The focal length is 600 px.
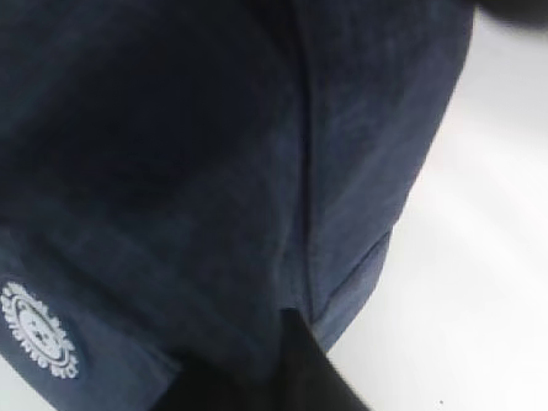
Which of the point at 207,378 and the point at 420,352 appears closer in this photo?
the point at 207,378

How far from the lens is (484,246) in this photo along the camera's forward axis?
32.4 cm

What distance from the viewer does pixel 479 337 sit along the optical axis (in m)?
0.309

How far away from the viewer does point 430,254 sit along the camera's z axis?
0.320 meters

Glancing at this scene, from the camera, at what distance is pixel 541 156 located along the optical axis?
0.343 metres

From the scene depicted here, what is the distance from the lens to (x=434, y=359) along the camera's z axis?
303 mm

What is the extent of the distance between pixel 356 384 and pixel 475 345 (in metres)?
0.064

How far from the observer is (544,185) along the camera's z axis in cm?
33.8

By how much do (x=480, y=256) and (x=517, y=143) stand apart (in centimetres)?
7.1

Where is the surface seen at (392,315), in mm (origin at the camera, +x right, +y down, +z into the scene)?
(59, 55, 308)

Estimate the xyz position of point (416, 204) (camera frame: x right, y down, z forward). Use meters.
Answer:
(0.076, 0.000, 0.327)

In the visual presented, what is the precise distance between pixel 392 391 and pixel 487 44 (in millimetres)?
206

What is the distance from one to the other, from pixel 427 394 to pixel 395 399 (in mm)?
16

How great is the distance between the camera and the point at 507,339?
31.1 centimetres

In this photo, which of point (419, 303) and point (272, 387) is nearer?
point (272, 387)

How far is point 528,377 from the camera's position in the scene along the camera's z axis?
0.306 m

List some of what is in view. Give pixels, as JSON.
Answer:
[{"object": "round white logo", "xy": [41, 330]}, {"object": "bag", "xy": [161, 139]}]
